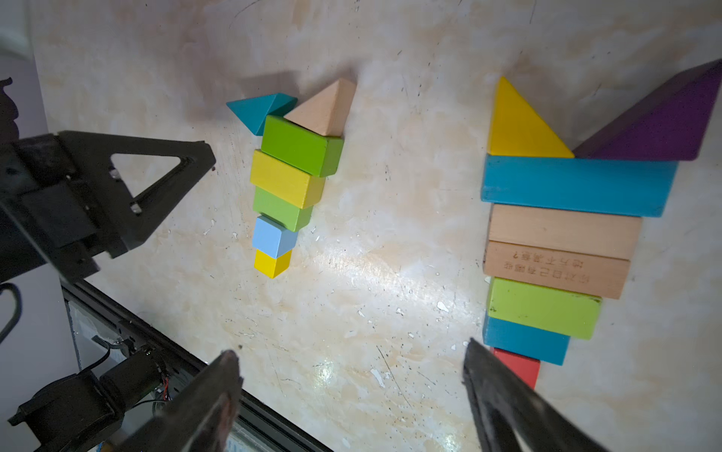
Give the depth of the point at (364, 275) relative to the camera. 24.0 centimeters.
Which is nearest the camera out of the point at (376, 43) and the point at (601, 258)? The point at (601, 258).
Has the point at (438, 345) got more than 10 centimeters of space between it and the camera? Yes.
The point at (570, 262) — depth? 16.2 centimeters.
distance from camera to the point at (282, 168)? 21.3 centimeters.
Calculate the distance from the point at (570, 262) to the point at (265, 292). 28.2 centimeters.
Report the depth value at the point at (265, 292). 29.6 centimeters.
